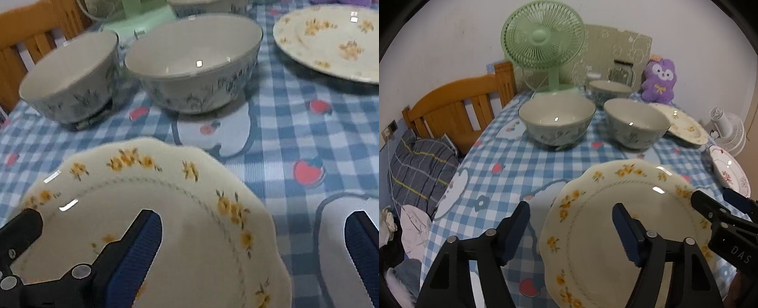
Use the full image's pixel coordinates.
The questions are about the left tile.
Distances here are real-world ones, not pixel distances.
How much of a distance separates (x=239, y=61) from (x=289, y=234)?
0.129 meters

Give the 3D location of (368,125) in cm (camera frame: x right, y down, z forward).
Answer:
(15.7, -2.5, 20.9)

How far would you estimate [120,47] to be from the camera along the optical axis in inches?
16.94

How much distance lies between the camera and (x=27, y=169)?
0.918ft

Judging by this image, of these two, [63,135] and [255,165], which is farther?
[63,135]

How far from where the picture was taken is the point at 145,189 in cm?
20.5

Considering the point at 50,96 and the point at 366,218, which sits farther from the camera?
the point at 50,96

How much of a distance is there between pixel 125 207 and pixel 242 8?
0.292m

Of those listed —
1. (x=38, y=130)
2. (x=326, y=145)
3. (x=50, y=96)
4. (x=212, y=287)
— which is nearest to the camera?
(x=212, y=287)

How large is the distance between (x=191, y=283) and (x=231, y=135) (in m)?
0.132

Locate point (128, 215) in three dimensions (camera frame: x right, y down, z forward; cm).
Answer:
(-4.7, 4.5, 20.0)

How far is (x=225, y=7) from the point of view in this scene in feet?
1.041

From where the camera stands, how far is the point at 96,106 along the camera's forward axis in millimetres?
274

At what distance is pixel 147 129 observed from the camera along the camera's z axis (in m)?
0.271

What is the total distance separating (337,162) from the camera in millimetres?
192

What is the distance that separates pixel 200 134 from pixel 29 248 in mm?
180

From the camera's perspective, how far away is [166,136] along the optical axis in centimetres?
25.8
